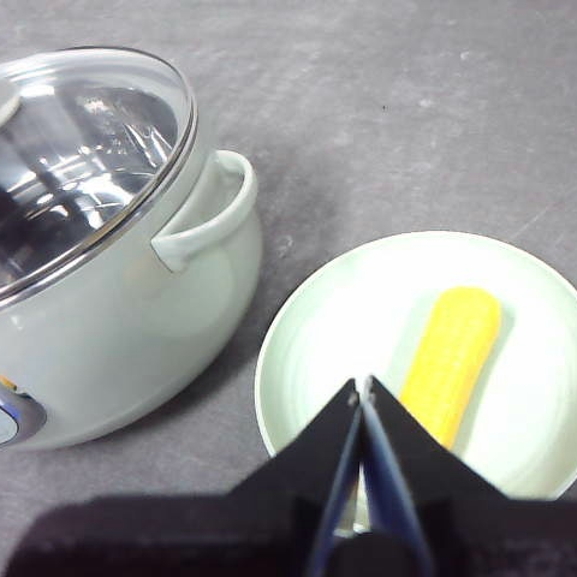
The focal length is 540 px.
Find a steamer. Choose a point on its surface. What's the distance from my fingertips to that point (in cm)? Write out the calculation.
Where the fingertips would meet: pixel (362, 391), depth ≈ 13.4 cm
Steamer: pixel (101, 265), depth ≈ 25.2 cm
Forward = object depth - fingertip depth = 25.2 - 13.4 = 11.8 cm
Right of the fingertips ≈ -12.1 cm
Down from the fingertips ≈ -3.6 cm
Total distance = sqrt(forward^2 + right^2 + down^2) = sqrt(11.8^2 + (-12.1)^2 + (-3.6)^2) = 17.3 cm
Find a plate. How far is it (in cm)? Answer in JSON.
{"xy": [329, 325], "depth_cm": 35.8}
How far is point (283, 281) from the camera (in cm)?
40.2
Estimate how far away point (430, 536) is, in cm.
6.6
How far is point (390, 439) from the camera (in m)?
0.097
